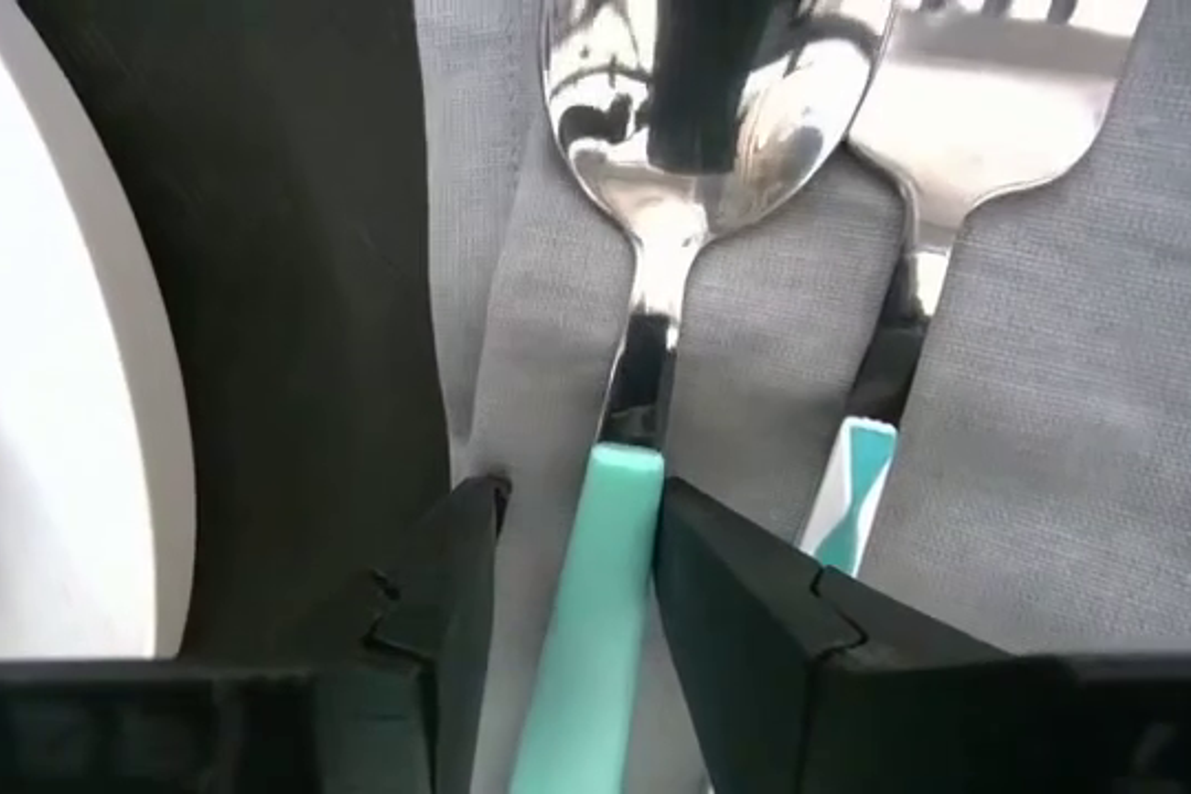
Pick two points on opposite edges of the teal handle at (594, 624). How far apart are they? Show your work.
Real size ~ 1.3 cm
Edge pixels: (553, 615), (643, 635)
Size in pixels = sqrt((643 - 553)**2 + (635 - 615)**2) = 92 px
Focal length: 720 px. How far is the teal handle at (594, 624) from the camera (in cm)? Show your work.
Depth = focal length * real size / size in pixels = 720 * 1.3 / 92 = 10.2 cm
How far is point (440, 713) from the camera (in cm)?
6.1
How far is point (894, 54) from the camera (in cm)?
8.4
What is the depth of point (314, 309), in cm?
12.9
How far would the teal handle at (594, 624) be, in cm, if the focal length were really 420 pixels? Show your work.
Depth = focal length * real size / size in pixels = 420 * 1.3 / 92 = 5.9 cm
